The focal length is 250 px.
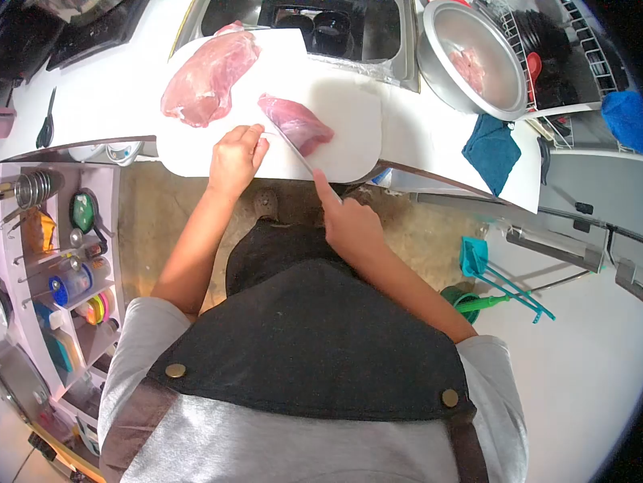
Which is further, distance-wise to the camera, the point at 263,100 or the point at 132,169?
the point at 132,169

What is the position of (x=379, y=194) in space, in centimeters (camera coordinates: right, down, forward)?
(32.0, -25.2, 130.1)

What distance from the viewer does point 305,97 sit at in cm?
33.9

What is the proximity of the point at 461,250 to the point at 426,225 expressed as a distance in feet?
0.974

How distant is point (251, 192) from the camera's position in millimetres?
1134

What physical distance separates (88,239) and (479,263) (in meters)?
2.344

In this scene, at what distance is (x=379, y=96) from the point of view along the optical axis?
14.03 inches

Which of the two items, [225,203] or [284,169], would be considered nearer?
[225,203]

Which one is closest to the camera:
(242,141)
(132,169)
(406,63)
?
(242,141)

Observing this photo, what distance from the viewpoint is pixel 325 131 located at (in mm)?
337

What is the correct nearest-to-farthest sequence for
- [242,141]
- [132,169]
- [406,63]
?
[242,141], [406,63], [132,169]

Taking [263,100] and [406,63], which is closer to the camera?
[263,100]

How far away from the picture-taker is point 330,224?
1.083 ft

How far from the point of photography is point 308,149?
0.348 metres

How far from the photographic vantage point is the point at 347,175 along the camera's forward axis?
38.1 cm

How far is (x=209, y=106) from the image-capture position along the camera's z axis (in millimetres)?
292

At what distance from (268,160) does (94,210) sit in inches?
51.67

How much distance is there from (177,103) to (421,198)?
50.75 inches

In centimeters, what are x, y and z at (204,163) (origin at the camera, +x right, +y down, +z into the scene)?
(-18.0, -12.3, 34.2)

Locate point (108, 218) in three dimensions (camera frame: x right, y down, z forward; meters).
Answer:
(-1.198, -0.138, 1.006)

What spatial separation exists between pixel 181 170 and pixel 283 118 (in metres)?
0.182

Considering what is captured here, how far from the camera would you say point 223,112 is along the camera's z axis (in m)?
0.318

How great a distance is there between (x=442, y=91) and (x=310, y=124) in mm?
256
